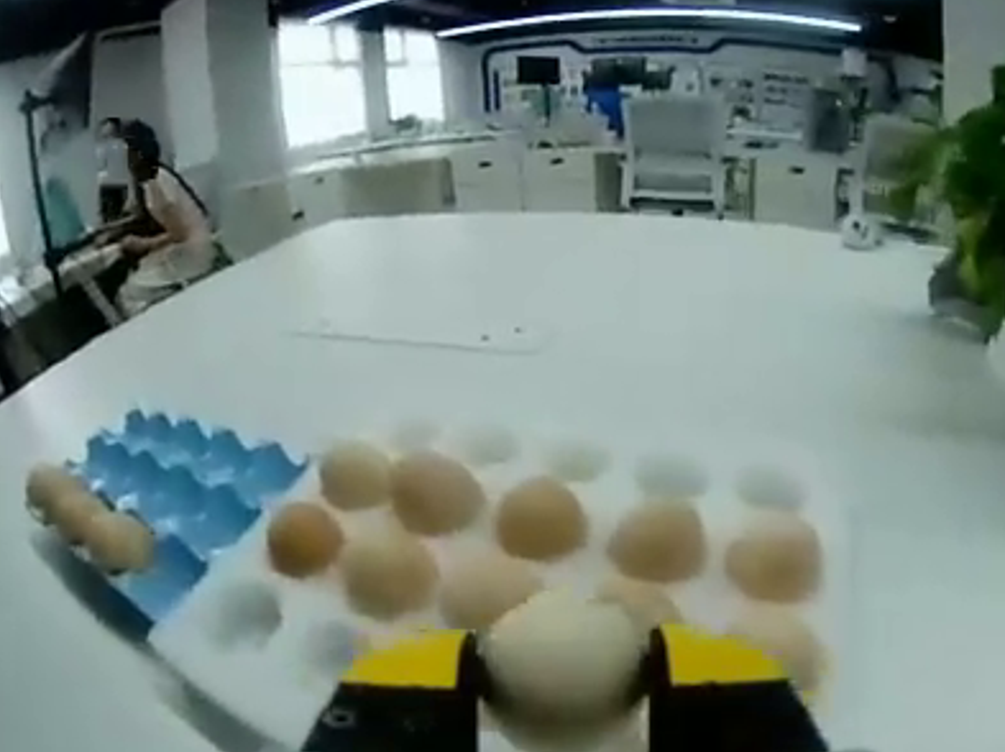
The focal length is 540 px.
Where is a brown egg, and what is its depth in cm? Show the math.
Position in the image: (538, 517)
Endpoints: (499, 542), (579, 501)
Apparent span = sqrt((579 - 499)^2 + (542 - 501)^2) = 90 px
Real span: about 4.0 cm
Distance = focal length * real span / apparent span = 540 * 4.0 / 90 = 24.0 cm
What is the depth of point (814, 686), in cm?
15.1
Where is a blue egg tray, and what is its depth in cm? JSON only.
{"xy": [195, 484], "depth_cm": 27.5}
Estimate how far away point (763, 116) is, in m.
5.931
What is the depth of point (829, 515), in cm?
23.3
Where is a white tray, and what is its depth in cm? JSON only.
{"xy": [264, 643], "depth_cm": 18.0}
